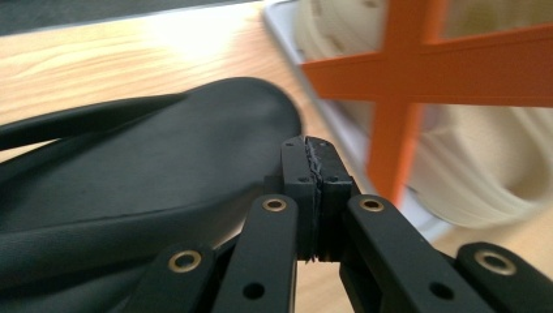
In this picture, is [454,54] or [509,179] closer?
[454,54]

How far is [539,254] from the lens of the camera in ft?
0.82

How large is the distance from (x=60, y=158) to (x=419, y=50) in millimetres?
219

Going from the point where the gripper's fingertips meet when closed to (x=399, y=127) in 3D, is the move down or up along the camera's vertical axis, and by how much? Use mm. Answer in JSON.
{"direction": "up", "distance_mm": 20}

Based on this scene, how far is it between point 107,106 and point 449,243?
27.8 centimetres

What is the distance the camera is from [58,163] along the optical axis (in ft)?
0.57

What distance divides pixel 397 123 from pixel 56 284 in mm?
211

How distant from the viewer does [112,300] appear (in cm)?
15.2

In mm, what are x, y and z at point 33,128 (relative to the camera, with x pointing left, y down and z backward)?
(150, -17, -173)

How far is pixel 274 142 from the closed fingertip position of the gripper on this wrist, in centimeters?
9.1

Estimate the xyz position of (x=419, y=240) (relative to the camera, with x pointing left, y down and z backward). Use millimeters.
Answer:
(-31, 18, -60)

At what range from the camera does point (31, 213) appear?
0.16 metres

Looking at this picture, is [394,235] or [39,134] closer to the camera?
[394,235]

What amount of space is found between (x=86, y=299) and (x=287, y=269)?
14.9 cm

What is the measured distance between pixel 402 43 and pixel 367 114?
0.07m

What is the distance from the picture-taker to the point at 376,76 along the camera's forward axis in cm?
17.8

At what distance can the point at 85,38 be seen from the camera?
0.22 metres

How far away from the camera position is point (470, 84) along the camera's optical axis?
0.13m

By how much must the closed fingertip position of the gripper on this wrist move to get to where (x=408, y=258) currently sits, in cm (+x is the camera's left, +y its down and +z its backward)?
(-1.6, 1.8, 5.6)

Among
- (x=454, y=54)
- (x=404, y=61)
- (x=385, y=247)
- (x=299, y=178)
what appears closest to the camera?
(x=385, y=247)

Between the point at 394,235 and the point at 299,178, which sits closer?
the point at 394,235

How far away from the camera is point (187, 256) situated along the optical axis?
6.0 cm

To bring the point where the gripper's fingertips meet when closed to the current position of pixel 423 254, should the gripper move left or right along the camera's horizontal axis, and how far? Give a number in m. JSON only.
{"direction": "right", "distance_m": 0.020}

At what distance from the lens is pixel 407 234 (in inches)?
2.47

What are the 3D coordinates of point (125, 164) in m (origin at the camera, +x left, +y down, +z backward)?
(0.097, 0.005, -0.181)

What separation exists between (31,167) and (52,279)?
0.230 feet

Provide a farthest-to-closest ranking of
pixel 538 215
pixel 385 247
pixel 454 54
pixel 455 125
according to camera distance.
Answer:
pixel 538 215, pixel 455 125, pixel 454 54, pixel 385 247
